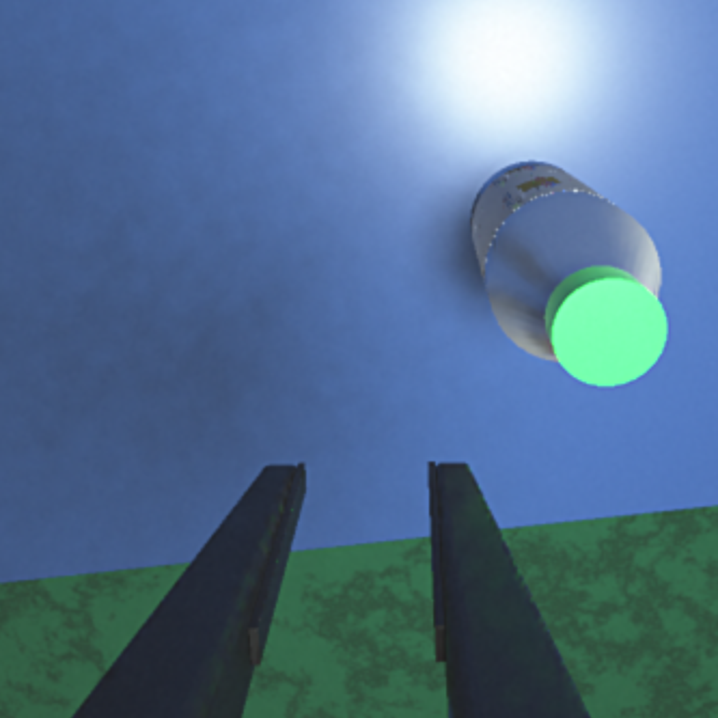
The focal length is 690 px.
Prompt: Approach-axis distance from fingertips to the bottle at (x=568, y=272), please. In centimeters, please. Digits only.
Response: 7.0

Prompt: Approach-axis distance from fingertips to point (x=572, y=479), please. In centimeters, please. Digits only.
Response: 20.3

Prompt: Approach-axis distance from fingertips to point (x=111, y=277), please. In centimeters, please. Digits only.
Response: 20.8

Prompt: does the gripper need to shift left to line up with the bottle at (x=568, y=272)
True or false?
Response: False

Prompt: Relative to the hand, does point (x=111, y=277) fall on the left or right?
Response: left

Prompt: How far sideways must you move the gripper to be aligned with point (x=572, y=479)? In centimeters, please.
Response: right: 9.3

